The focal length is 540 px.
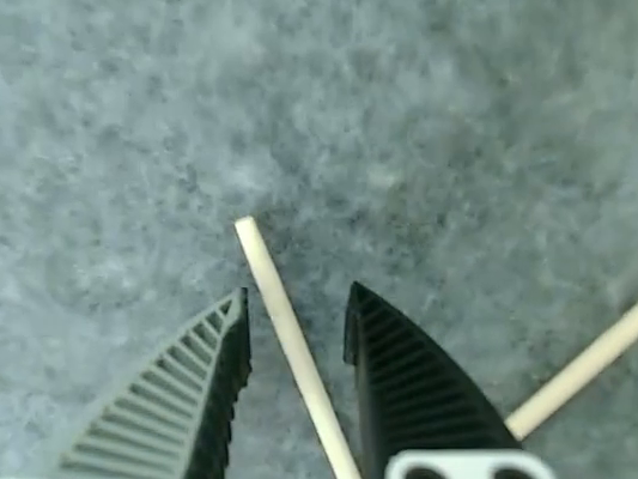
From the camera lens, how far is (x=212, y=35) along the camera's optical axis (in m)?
0.122

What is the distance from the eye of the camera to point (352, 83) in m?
0.125

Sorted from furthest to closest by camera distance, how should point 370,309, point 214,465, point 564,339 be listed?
point 564,339
point 370,309
point 214,465

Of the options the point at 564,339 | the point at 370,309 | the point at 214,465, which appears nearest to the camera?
the point at 214,465

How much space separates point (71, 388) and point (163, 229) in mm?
47

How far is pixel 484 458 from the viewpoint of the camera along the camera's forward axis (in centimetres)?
7.8

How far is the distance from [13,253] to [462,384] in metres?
0.105

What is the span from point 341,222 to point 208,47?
0.050 metres

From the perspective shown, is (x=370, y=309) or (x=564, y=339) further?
(x=564, y=339)

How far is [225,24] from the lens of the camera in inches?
4.78

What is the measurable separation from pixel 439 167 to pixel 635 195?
0.161 feet

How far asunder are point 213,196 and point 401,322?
5.3 cm

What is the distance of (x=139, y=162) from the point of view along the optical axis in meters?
0.125

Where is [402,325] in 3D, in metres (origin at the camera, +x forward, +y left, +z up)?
(0.112, -0.017, -0.018)

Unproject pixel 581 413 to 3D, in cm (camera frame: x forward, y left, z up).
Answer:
(14.5, -6.9, -4.6)

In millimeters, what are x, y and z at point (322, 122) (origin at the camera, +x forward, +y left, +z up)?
(126, -1, 27)

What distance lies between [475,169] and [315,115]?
4.1 cm

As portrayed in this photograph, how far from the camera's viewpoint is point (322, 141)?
127 mm

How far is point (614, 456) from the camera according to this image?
5.82 inches

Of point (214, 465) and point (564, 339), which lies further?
point (564, 339)

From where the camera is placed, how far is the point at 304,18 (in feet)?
0.400

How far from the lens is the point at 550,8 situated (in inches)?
4.93
